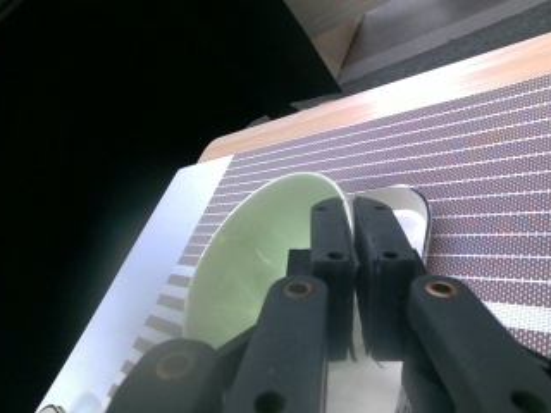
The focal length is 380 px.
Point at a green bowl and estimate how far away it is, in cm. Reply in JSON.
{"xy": [266, 228], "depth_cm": 24.9}
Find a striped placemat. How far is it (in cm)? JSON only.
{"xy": [539, 159], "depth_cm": 20.7}
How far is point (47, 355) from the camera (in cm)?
102.0
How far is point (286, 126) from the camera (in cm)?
45.0
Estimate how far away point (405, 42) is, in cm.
159.4
